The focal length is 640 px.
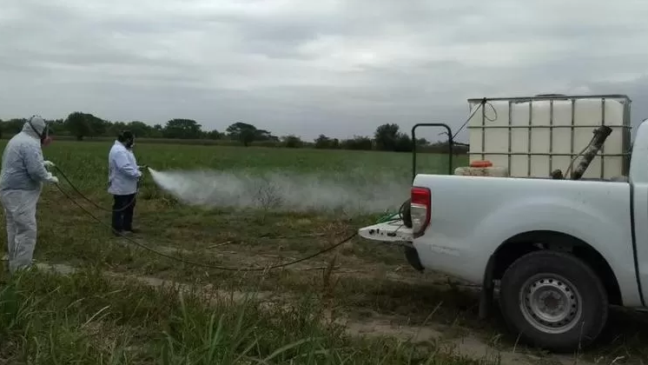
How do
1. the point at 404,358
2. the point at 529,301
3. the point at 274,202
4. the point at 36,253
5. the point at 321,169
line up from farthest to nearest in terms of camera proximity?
the point at 321,169 > the point at 274,202 > the point at 36,253 > the point at 529,301 > the point at 404,358

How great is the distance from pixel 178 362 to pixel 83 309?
1.91m

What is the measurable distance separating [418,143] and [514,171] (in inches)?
47.0

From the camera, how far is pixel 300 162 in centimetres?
3291

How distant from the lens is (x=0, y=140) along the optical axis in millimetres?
67248

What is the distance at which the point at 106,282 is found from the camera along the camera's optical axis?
556cm

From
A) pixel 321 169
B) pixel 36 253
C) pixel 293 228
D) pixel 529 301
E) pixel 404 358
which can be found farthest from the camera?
pixel 321 169

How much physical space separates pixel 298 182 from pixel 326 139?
1401 inches

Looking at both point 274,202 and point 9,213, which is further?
point 274,202

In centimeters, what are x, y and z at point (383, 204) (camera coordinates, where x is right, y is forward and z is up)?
(126, 1347, -47)

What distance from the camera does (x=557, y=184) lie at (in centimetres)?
506

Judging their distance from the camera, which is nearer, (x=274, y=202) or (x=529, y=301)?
(x=529, y=301)

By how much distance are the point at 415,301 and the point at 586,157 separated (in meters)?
2.23

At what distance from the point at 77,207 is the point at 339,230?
673 cm

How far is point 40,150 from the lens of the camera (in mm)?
7058

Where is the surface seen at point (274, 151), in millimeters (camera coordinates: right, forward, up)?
(-4031, 52466, 2541)

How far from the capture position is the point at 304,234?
10657 millimetres

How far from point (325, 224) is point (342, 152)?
33204mm

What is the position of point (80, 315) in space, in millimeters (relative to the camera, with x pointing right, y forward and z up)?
(-1659, 4402, -901)

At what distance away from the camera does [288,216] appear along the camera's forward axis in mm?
12281

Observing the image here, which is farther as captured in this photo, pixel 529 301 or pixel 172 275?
pixel 172 275

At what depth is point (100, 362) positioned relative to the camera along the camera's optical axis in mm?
3343

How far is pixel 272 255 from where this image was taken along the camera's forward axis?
9.20 m
